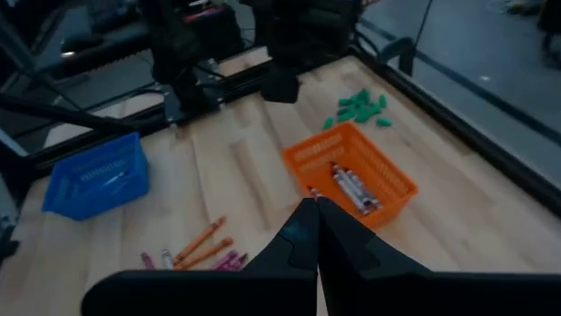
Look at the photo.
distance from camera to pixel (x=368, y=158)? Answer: Approx. 40.7 cm
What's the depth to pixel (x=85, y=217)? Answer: Approx. 48.5 cm
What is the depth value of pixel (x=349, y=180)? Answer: Approx. 41.6 cm
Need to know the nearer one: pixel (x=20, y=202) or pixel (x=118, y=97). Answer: Pixel (x=20, y=202)
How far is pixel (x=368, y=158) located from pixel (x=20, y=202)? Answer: Approx. 63.1 cm
